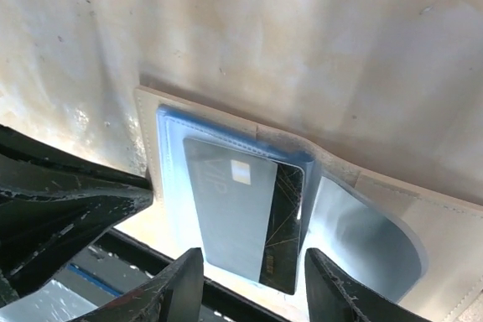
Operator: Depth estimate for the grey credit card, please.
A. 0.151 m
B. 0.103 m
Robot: A. 0.151 m
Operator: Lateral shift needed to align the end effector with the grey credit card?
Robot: 0.009 m to the left
